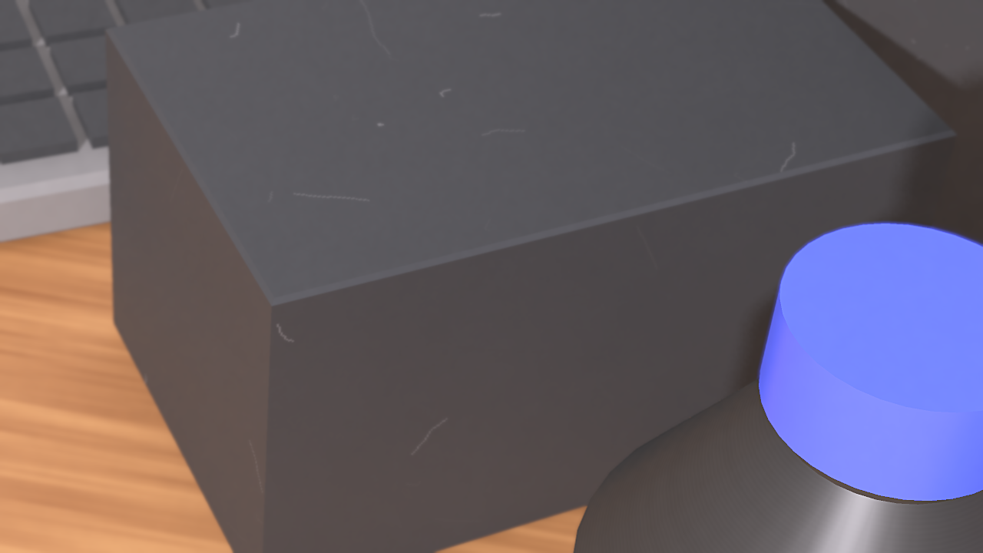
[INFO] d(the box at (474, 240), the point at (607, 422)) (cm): 5.9
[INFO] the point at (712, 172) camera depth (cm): 37.3
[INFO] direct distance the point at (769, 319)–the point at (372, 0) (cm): 9.3
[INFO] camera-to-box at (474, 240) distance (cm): 35.4
